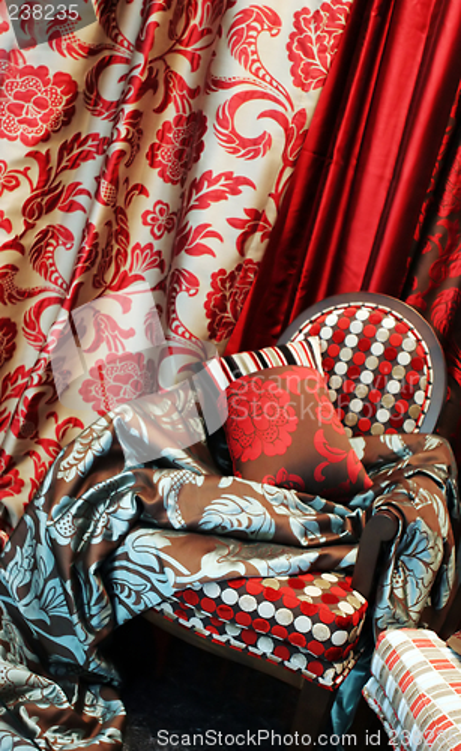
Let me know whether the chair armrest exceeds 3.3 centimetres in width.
yep

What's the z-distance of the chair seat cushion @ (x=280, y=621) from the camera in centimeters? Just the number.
201

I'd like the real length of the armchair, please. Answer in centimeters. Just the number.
104

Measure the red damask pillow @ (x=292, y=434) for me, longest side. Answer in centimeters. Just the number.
45

